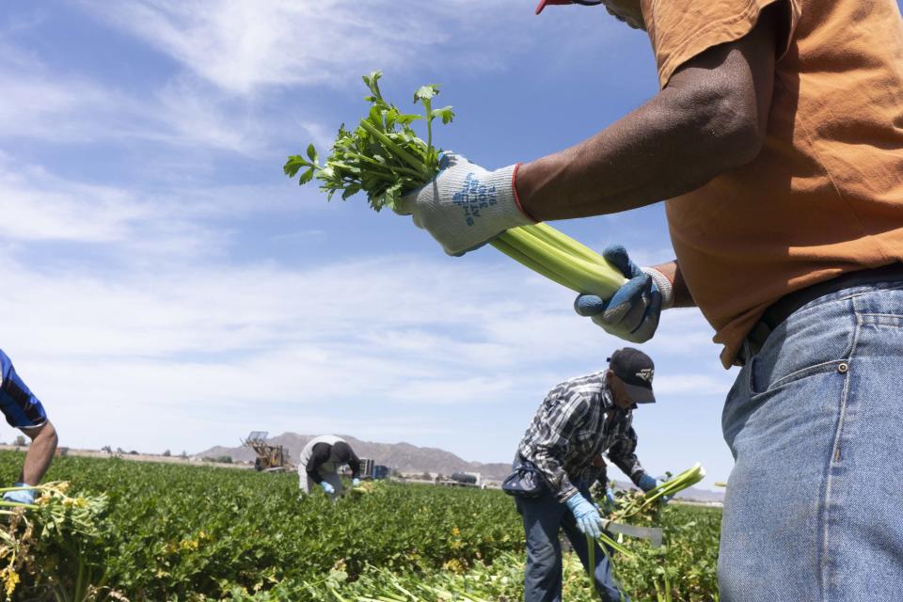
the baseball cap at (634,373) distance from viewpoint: 3.96 m.
